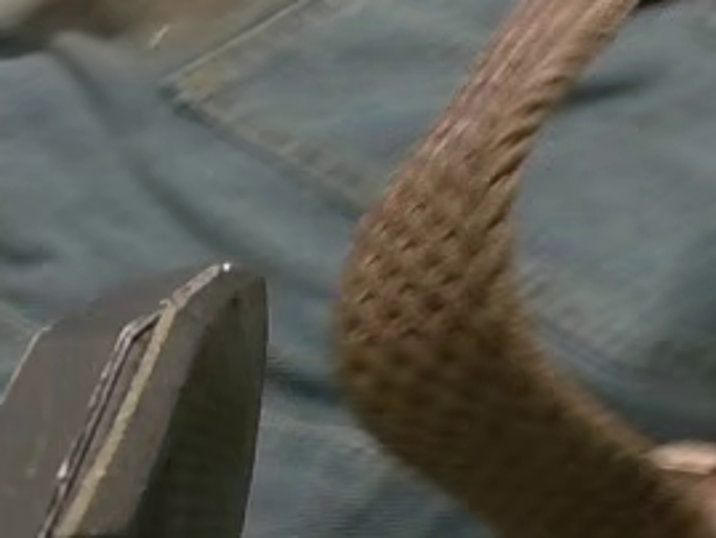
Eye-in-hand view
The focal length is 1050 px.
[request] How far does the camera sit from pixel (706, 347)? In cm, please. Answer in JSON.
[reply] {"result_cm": 23.5}
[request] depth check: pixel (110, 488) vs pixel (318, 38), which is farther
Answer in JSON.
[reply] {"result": "pixel (318, 38)"}
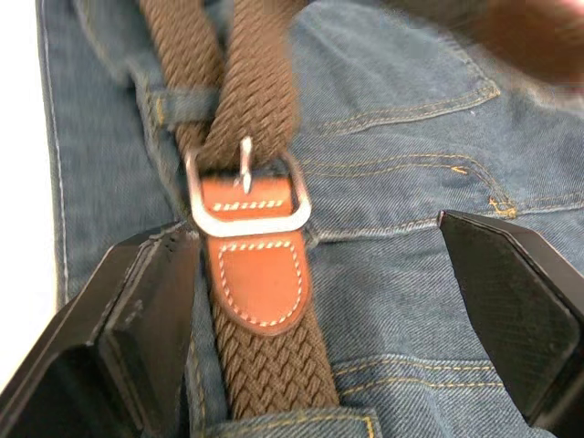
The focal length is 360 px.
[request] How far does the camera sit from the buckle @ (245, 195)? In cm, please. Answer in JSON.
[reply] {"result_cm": 11.4}
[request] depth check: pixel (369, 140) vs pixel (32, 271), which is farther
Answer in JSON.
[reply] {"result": "pixel (369, 140)"}
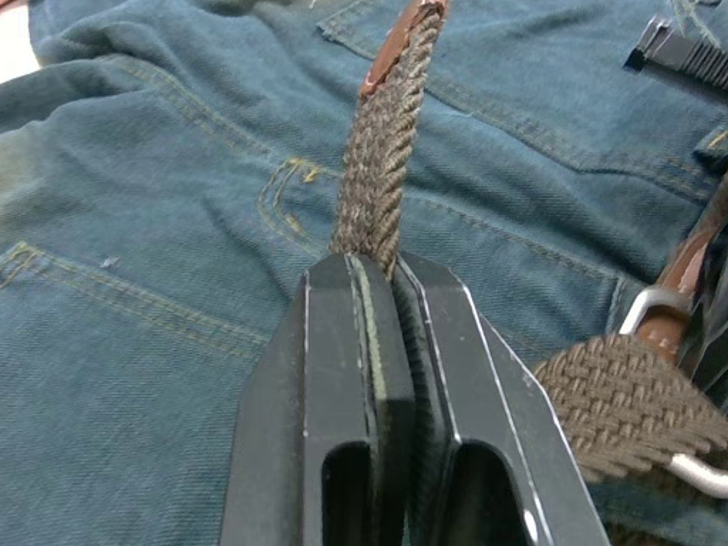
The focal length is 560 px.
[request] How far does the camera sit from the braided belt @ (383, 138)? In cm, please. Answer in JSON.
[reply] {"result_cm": 9.8}
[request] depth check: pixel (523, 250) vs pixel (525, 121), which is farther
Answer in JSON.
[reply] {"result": "pixel (525, 121)"}
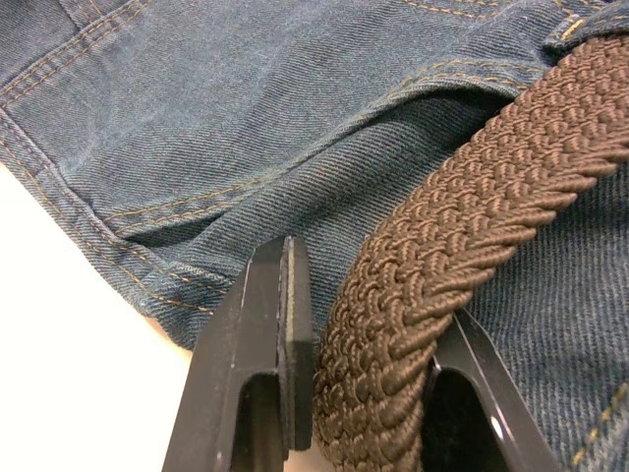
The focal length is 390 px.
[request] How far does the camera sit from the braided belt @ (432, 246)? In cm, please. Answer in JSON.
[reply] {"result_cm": 6.6}
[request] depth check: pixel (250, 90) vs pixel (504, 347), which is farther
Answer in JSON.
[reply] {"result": "pixel (250, 90)"}
